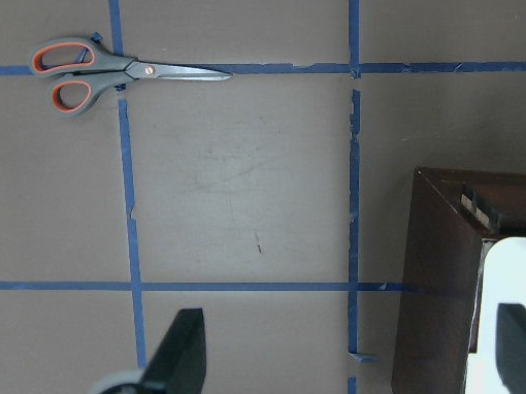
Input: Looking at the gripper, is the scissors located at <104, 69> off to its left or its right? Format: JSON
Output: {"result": "left"}
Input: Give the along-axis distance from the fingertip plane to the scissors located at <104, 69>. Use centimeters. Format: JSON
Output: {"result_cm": 33.0}
